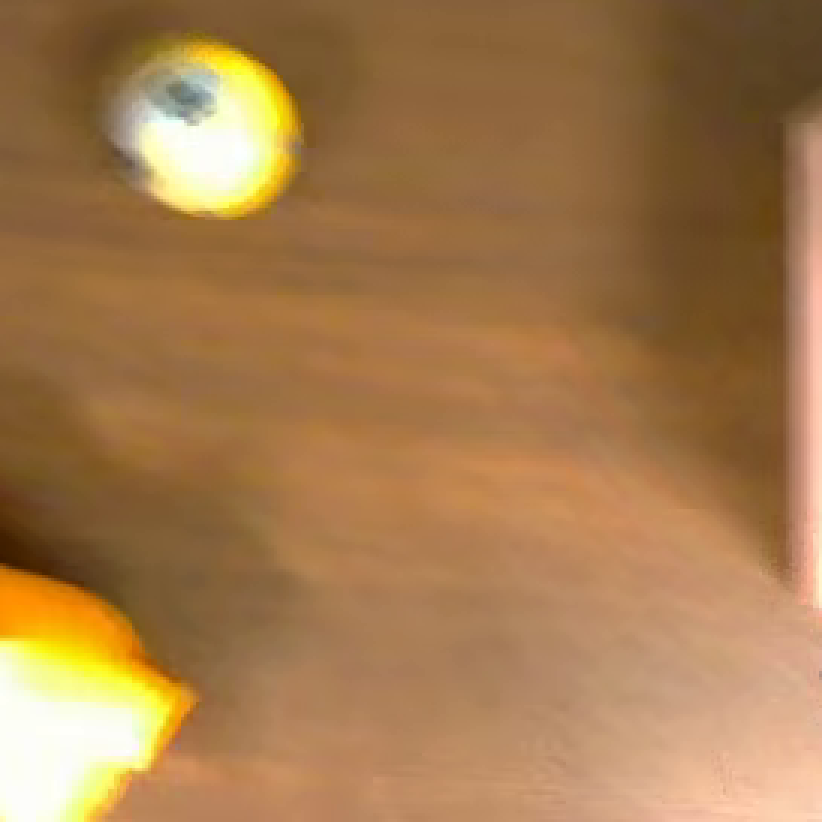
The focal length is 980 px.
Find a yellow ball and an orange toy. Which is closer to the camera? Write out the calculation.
Yellow ball: pixel (203, 118), depth ~ 31.7 cm
Orange toy: pixel (43, 718), depth ~ 26.3 cm
Depths: 26.3 < 31.7
Answer: orange toy
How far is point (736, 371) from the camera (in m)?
0.373
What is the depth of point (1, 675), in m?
0.258
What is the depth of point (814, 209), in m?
0.380
